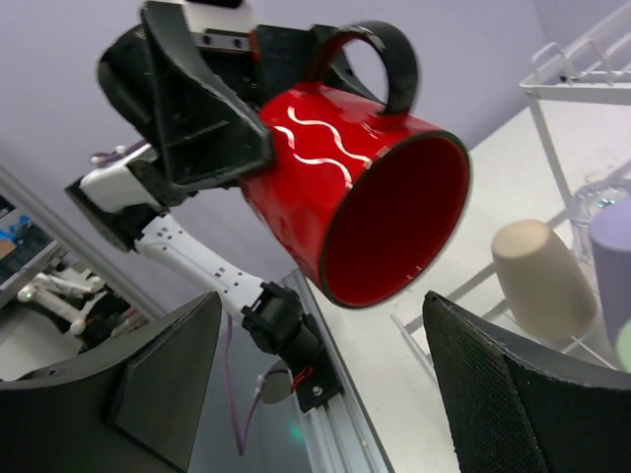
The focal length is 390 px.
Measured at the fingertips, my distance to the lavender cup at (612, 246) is 0.233 meters.
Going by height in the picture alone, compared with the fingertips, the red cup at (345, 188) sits higher.
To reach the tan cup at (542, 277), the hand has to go right.
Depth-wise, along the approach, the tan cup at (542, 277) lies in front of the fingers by 0.113 meters.
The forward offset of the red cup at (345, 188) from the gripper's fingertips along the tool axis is 0.019 meters.
